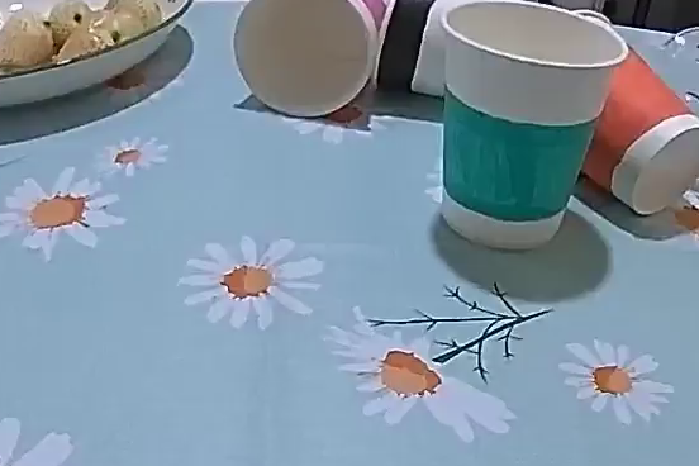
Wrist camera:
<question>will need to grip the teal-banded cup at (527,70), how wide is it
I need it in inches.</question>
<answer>2.4</answer>
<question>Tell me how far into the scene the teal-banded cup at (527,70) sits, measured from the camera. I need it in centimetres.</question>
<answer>27.2</answer>
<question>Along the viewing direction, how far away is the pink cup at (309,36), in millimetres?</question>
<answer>379</answer>
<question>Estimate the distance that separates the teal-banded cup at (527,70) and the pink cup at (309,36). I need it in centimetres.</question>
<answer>16.0</answer>
